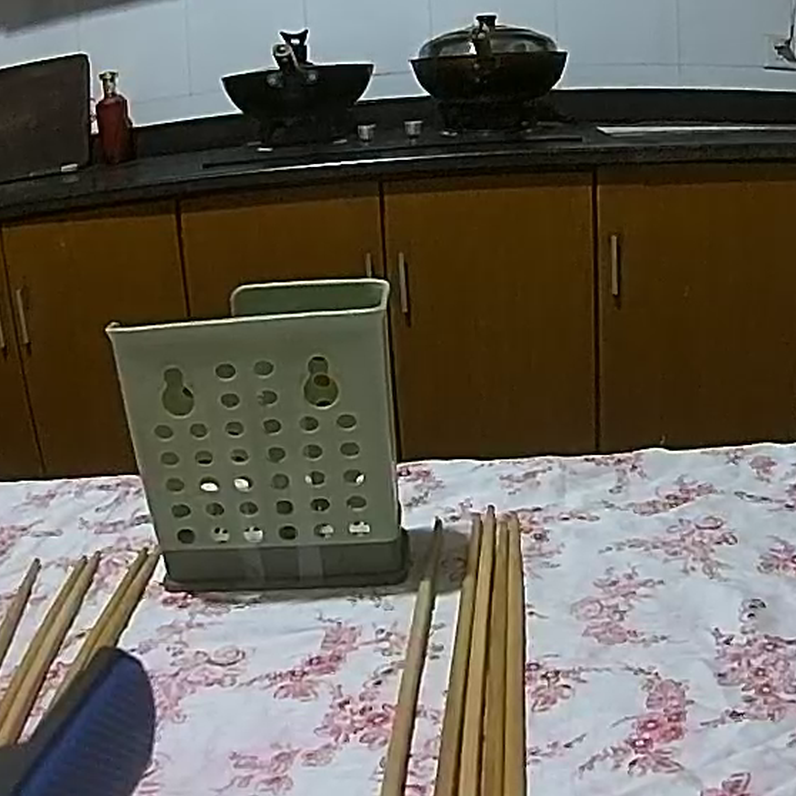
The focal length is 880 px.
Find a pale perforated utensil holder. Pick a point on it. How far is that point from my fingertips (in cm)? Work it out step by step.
Where the fingertips would meet: at (525, 655), depth ≈ 12.9 cm
Pale perforated utensil holder: at (257, 420), depth ≈ 40.1 cm
Ahead = object depth − fingertip depth = 40.1 − 12.9 = 27.2 cm
Right of the fingertips ≈ -12.4 cm
Down from the fingertips ≈ -3.4 cm
Distance = √(ahead² + right² + down²) = √(27.2² + (-12.4)² + (-3.4)²) = 30.1 cm
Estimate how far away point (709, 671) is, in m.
0.357
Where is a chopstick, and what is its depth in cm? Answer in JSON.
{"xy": [424, 601], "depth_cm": 41.1}
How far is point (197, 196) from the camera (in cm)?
148.3
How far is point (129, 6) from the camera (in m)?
1.851
